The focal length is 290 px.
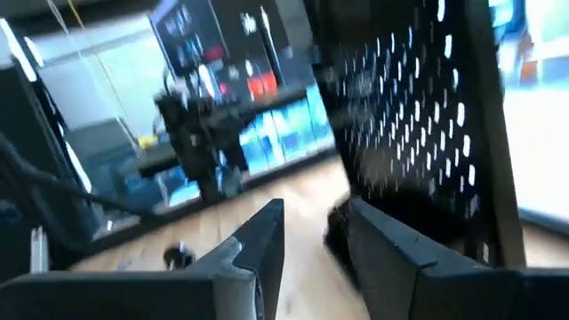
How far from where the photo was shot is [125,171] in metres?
2.302

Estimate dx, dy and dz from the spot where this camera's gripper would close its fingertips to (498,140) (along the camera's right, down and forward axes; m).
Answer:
(0.126, -0.031, 0.079)

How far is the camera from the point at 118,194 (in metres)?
2.314

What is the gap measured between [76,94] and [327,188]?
2.665 meters

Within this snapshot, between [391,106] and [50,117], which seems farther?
[50,117]

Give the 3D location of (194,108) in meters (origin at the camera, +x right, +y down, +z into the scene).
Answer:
(-0.196, -0.108, 0.587)

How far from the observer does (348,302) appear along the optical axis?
31.6 cm

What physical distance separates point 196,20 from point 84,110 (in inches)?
72.64

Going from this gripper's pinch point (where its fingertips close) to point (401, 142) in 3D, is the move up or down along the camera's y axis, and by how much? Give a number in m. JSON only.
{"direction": "up", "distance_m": 0.037}

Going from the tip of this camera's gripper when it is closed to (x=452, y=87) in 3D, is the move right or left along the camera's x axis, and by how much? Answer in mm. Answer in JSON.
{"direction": "right", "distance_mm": 103}

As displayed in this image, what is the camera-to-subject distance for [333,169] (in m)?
0.708

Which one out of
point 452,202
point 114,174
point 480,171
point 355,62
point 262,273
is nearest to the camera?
point 262,273

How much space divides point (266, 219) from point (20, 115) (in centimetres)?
280.8

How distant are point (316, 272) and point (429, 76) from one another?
27.4 centimetres

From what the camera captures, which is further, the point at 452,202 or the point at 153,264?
the point at 153,264

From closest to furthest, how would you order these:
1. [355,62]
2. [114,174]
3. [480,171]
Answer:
[480,171] → [355,62] → [114,174]

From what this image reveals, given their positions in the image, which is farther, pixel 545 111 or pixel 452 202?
pixel 545 111

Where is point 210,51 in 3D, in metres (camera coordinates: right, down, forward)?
(-0.344, -0.471, 1.233)

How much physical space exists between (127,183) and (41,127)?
718 millimetres

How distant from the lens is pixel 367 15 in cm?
26.3

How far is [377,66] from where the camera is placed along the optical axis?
0.280 m

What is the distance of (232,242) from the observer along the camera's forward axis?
0.233 feet

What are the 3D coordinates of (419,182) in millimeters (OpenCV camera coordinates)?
(127, 22, 282)

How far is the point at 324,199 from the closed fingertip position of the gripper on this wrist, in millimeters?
466

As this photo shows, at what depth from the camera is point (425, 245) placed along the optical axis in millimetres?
67

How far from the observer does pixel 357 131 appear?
1.270 ft
